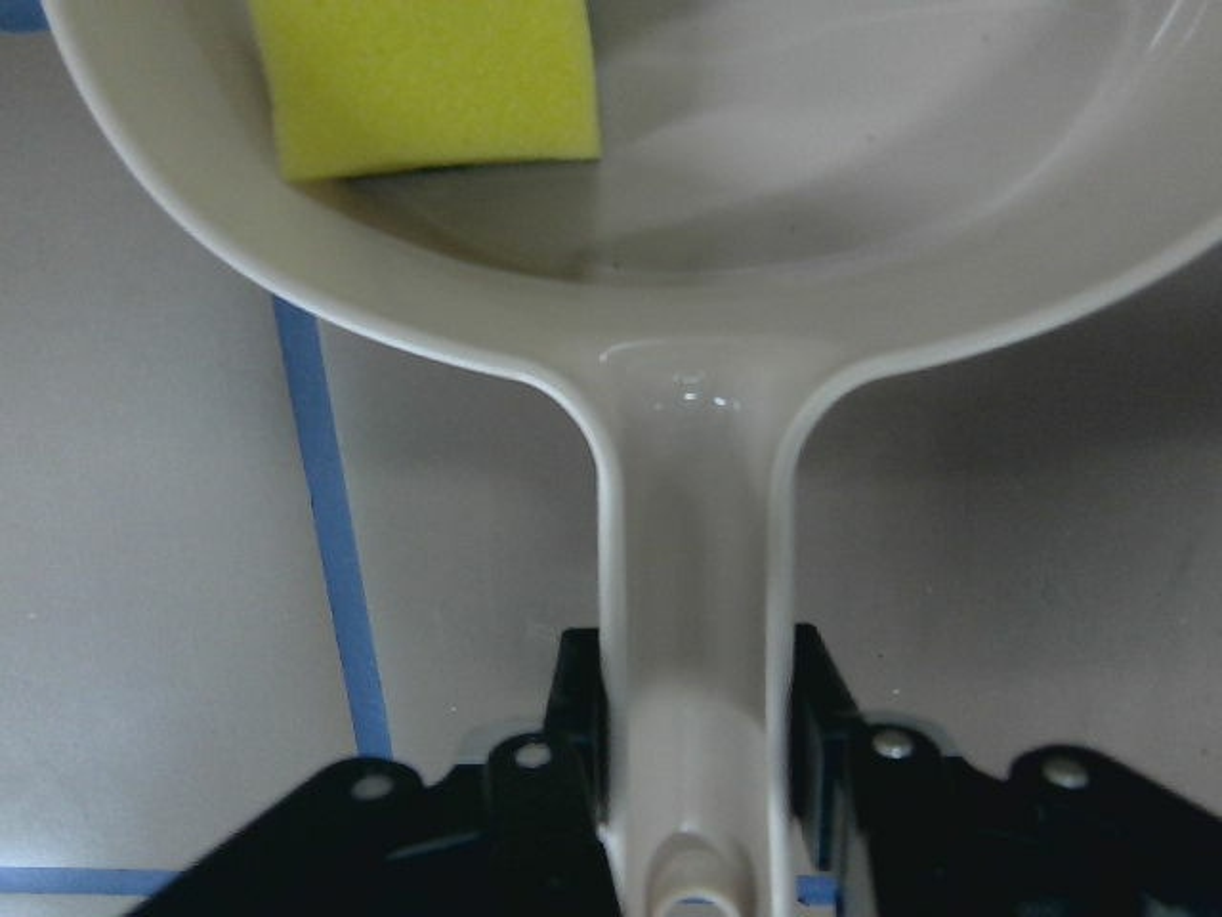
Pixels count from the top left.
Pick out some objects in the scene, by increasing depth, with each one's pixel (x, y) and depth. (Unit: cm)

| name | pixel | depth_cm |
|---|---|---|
| yellow sponge | [358, 86] | 16.9 |
| blue tape | [298, 331] | 21.0 |
| blue tape | [75, 881] | 26.3 |

